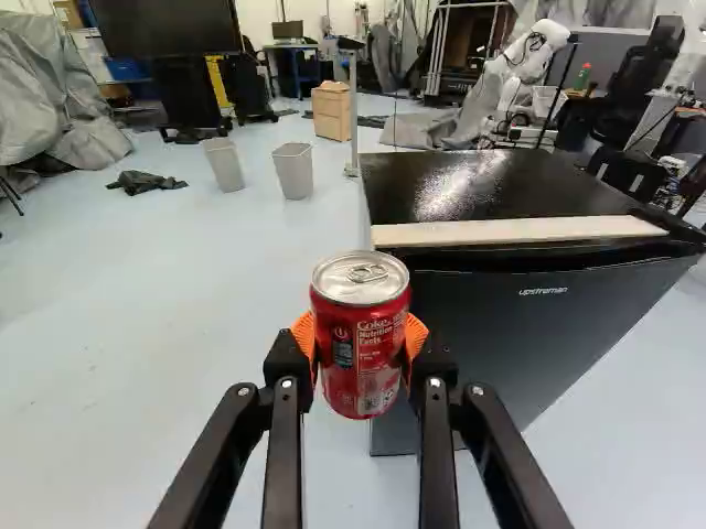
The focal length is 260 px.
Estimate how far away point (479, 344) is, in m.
0.450
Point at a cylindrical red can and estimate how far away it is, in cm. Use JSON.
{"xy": [359, 291], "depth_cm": 14.4}
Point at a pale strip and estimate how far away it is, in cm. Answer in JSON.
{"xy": [601, 226], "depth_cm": 38.0}
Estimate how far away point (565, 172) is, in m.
0.543
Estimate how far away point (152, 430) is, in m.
0.878
